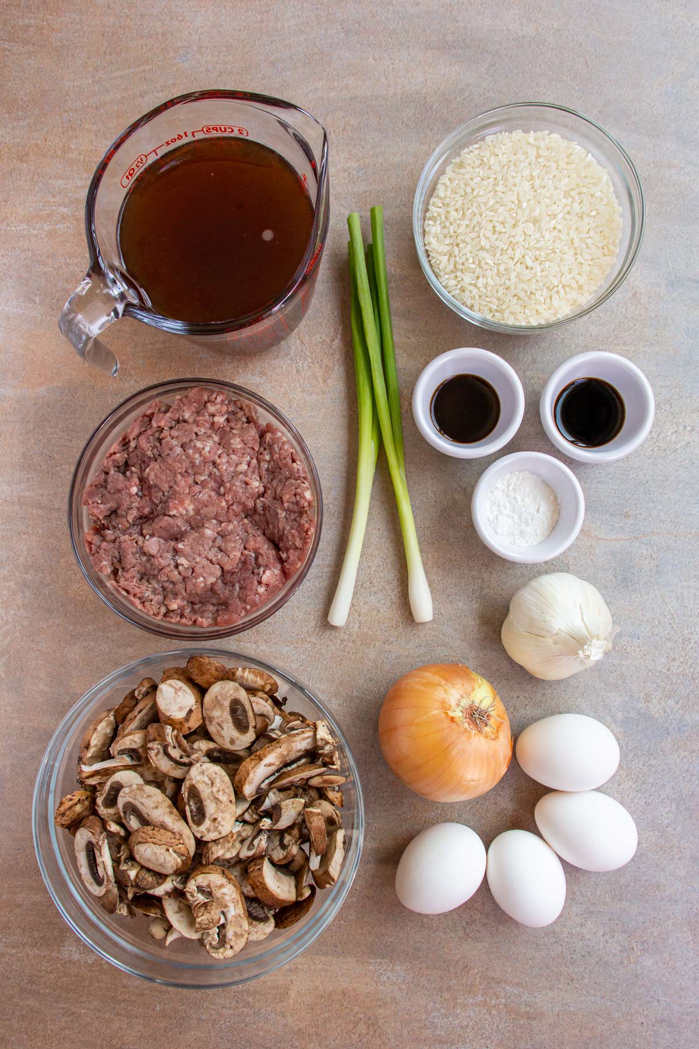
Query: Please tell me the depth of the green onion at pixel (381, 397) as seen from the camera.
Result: About 18.5 inches from the camera.
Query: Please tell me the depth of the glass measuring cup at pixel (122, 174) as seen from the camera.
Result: About 16.4 inches from the camera.
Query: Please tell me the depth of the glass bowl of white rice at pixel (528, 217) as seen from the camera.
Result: About 17.7 inches from the camera.
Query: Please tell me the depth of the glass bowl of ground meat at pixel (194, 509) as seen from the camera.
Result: About 16.6 inches from the camera.
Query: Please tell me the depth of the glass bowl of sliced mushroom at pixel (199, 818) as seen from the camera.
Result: About 15.1 inches from the camera.
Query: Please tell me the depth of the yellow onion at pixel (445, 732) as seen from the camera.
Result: About 17.1 inches from the camera.
